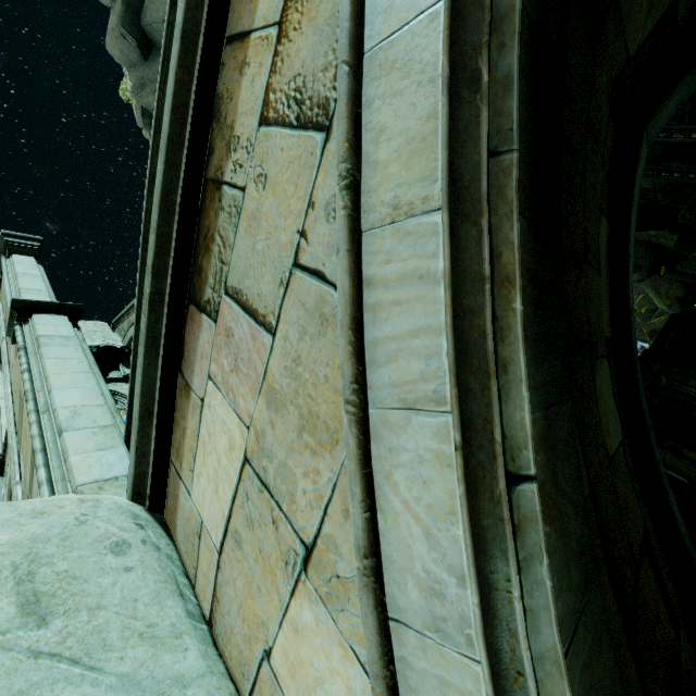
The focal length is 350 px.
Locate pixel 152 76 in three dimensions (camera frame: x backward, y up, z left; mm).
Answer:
(-14086, 10983, 7901)

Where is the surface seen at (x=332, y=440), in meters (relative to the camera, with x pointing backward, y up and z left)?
(-1.44, -0.39, 0.07)

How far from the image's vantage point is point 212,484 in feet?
7.13

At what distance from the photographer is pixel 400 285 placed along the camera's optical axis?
107 cm

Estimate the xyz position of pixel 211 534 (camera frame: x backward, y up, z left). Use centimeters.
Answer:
(-217, -117, 85)

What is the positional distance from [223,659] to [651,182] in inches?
766

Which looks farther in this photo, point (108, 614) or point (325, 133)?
point (108, 614)

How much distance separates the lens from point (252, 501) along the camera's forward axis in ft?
6.08

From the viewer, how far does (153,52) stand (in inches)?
555

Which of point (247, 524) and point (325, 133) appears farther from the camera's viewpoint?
point (247, 524)

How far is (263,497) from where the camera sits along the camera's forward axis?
1.78m

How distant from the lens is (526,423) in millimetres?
939

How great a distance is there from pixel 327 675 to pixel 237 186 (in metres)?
2.42

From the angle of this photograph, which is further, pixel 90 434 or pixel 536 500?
pixel 90 434

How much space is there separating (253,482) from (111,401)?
3634mm

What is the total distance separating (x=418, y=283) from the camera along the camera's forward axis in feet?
3.38

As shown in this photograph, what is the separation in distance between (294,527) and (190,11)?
2981 mm

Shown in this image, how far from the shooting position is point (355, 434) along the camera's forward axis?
3.67 feet

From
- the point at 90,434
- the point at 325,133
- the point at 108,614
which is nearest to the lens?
the point at 325,133

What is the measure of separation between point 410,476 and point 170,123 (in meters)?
2.55

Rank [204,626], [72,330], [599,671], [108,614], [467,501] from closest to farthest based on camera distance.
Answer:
[467,501]
[599,671]
[108,614]
[204,626]
[72,330]

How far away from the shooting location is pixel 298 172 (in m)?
1.62

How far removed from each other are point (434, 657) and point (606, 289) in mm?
3276
